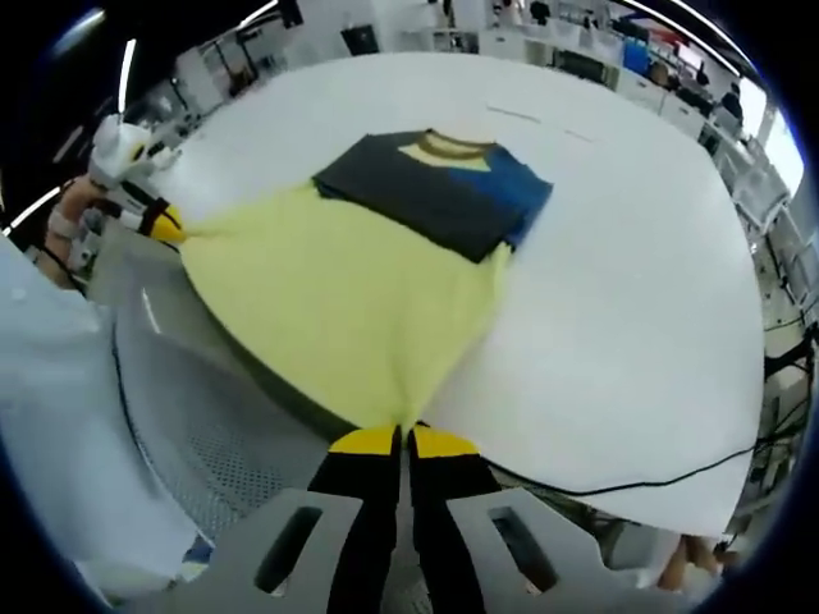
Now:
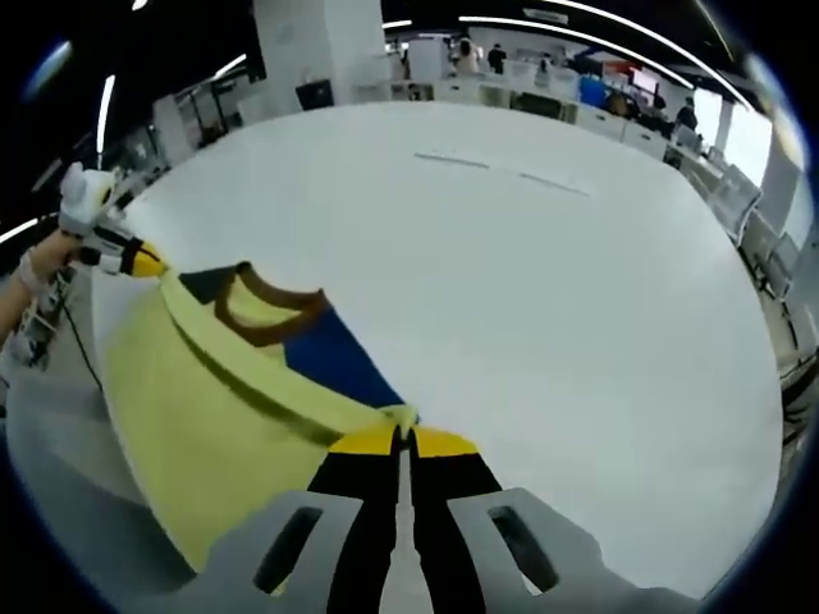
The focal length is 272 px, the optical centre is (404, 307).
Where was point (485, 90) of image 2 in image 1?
[529, 44]
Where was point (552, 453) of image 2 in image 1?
[584, 277]
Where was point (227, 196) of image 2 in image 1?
[322, 126]
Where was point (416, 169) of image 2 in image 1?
[489, 118]
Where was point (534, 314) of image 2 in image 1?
[571, 212]
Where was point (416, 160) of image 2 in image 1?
[487, 111]
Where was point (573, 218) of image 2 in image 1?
[599, 165]
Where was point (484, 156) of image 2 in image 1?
[537, 114]
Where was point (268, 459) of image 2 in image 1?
[434, 268]
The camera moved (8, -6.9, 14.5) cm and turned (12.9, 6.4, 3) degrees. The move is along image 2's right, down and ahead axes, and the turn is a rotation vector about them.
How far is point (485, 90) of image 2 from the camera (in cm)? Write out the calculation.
In image 1: (529, 44)
Lens distortion: too large to triangulate
Depth ~ 165.2 cm
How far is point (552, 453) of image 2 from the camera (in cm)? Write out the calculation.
In image 1: (584, 277)
Lens distortion: too large to triangulate
Depth ~ 12.6 cm
